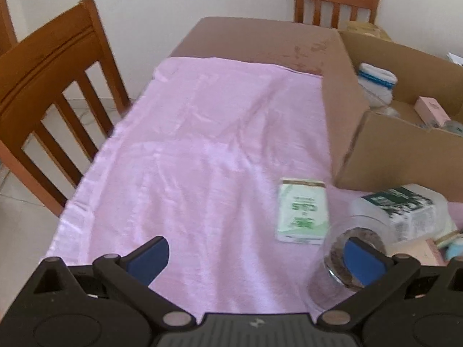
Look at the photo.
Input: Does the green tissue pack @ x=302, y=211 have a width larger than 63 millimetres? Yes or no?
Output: No
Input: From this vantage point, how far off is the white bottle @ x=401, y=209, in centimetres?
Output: The depth is 20.3 centimetres.
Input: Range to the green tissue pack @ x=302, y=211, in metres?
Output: About 0.243 metres.
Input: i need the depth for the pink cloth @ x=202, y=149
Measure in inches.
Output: I'd estimate 11.9 inches.
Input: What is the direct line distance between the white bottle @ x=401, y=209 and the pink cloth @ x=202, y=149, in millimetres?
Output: The distance is about 218 millimetres.
